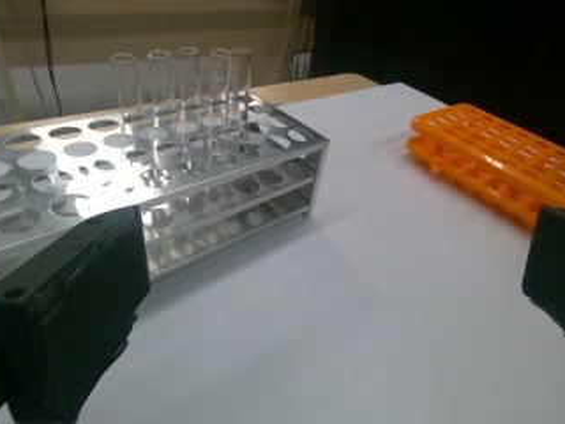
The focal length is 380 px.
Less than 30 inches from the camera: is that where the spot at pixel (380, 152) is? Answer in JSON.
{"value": true}
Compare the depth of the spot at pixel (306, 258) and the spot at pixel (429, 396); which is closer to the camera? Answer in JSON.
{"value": "spot at pixel (429, 396)"}
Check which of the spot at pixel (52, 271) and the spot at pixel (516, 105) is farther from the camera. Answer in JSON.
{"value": "spot at pixel (516, 105)"}
